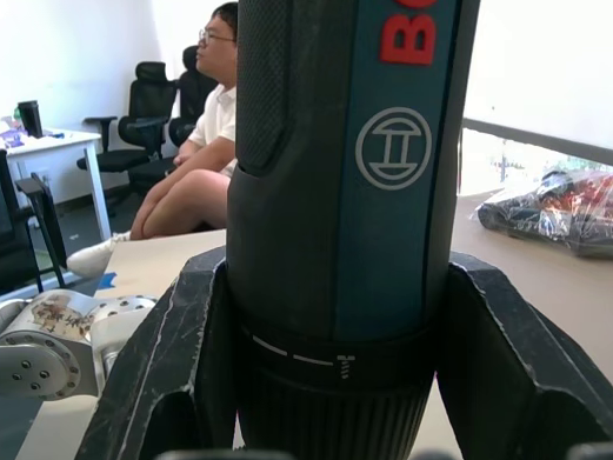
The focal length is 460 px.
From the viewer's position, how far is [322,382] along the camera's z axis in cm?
7.3

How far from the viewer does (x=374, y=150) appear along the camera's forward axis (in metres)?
0.062

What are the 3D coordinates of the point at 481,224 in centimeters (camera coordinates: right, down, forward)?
(24.6, -0.9, 65.4)

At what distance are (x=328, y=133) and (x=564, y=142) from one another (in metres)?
1.015

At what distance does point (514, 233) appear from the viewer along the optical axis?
0.595 m

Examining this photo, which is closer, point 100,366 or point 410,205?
point 410,205

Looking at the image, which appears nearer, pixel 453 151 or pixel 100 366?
pixel 453 151

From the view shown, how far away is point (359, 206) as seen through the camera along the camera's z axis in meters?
0.064

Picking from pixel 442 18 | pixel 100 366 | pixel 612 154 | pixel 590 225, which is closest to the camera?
pixel 442 18

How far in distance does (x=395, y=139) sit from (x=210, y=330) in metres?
0.036

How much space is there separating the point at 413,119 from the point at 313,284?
0.088ft

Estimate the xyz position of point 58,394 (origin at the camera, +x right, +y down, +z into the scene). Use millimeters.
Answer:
(-157, 104, 295)

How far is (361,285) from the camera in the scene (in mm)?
68

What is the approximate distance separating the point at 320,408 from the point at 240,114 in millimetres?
48

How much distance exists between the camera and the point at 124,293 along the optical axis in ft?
1.758

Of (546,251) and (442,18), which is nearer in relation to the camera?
(442,18)

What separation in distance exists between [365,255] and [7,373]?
0.995 ft

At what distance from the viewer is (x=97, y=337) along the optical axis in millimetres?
277

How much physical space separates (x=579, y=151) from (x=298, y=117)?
988 mm

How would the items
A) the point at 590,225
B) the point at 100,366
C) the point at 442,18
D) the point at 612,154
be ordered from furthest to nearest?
the point at 612,154, the point at 590,225, the point at 100,366, the point at 442,18

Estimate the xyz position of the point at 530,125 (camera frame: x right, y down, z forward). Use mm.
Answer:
(499, -234, 1029)

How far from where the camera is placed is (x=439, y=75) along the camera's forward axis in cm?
6.1

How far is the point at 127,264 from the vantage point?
2.021ft
